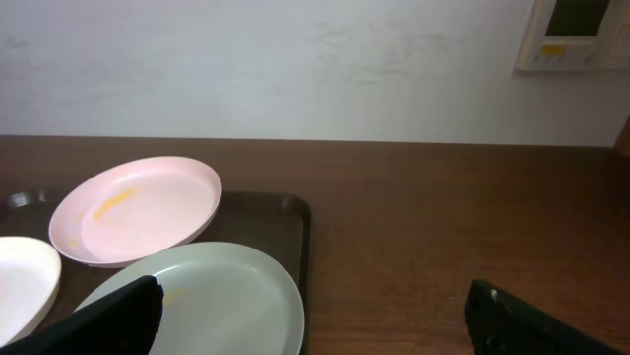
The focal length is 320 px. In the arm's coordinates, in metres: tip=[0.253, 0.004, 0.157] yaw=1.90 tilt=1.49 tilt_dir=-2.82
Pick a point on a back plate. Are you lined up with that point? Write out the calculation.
Back plate: pixel (139, 209)
Where the gripper would land, going straight down: below the picture
Gap right in the picture ≈ -0.220 m
Gap up in the picture ≈ 0.265 m
Picture right, in the arm's axes = (cos(yaw), sin(yaw)) = (cos(1.90), sin(1.90)) = (-0.323, 0.946)
Picture up, in the arm's axes = (-sin(yaw), cos(yaw)) = (-0.946, -0.323)
Move = gap right × picture right + gap up × picture up = -0.220 × (-0.323, 0.946) + 0.265 × (-0.946, -0.323) = (-0.180, -0.294) m
Target = tip + move = (0.253, 0.004) + (-0.180, -0.294) = (0.073, -0.290) m
Length of the move = √((-0.180)² + (-0.294)²) = 0.345 m
Lined up (within 0.02 m)? 0.345 ≥ 0.02, so no
